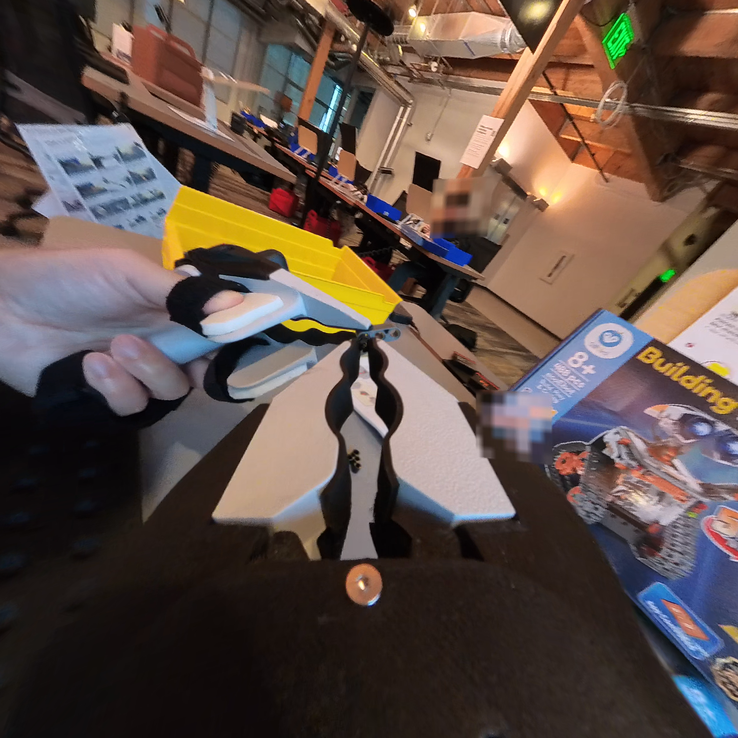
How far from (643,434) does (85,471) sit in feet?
1.581

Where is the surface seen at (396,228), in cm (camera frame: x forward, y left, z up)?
(245.1, -22.1, 110.9)

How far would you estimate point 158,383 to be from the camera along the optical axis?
16.6cm

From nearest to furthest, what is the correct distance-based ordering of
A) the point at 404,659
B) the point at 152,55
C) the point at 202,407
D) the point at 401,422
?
the point at 404,659, the point at 401,422, the point at 202,407, the point at 152,55

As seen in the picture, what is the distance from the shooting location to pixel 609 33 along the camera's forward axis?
2.800 metres

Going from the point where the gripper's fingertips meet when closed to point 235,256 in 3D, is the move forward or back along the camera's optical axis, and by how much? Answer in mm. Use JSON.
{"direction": "forward", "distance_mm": 27}

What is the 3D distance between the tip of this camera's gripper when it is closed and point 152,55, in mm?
2785

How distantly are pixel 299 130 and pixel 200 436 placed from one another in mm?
5074

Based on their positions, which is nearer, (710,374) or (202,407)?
(202,407)

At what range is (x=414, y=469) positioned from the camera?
0.243 feet

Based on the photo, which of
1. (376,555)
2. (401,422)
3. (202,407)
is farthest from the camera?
(202,407)

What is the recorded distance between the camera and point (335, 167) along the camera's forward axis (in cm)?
376.4

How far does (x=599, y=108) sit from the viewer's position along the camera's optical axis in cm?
351.0

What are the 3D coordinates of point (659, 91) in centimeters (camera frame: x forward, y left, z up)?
(369.8, -347.3, 331.2)

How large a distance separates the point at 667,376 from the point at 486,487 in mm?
399

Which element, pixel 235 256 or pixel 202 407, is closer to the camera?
pixel 235 256

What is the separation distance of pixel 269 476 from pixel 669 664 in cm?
44.6

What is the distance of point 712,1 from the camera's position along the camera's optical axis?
276.6cm

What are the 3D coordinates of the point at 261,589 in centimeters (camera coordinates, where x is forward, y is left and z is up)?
(5.0, 1.7, -3.5)

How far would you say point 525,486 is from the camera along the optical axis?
70mm

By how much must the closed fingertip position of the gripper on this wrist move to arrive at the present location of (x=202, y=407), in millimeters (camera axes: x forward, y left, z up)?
(125, 148, -48)

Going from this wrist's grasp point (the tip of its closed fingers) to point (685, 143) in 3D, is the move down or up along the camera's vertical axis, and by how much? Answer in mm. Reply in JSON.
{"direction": "up", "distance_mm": 3374}

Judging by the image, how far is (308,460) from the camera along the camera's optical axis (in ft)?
0.251

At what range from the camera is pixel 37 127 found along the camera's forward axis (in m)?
0.935

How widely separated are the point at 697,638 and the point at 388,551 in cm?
28.9

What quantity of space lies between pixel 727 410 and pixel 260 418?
1.450 ft

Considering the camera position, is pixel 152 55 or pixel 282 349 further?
pixel 152 55
